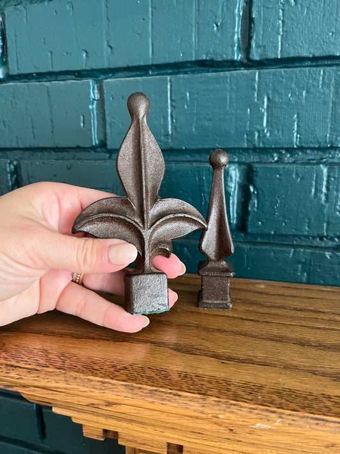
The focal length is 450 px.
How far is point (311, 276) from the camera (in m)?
0.374
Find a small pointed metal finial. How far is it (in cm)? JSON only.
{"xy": [141, 213], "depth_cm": 28.8}
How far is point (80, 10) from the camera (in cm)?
37.5
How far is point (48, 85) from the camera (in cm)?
40.0
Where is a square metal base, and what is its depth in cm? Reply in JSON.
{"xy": [215, 285], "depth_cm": 31.2}
